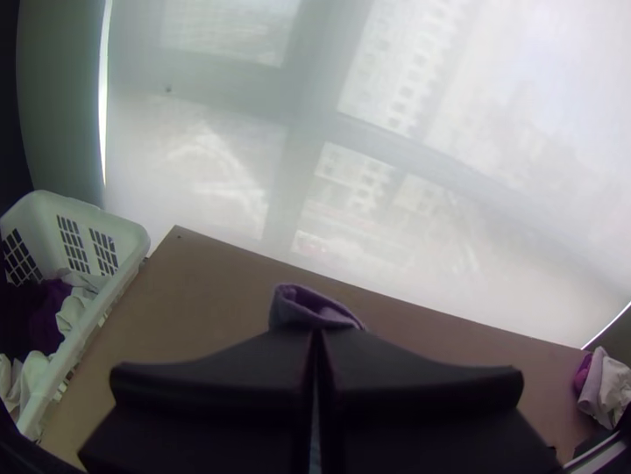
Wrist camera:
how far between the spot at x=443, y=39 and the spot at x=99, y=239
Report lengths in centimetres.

77.6 centimetres

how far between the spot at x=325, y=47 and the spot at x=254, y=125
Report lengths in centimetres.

22.7 centimetres

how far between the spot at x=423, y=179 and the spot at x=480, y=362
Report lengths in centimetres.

40.2 centimetres

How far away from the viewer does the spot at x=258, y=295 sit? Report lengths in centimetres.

46.5 centimetres

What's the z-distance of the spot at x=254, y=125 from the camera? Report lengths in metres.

0.620 metres

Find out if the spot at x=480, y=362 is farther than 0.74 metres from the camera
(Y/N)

N

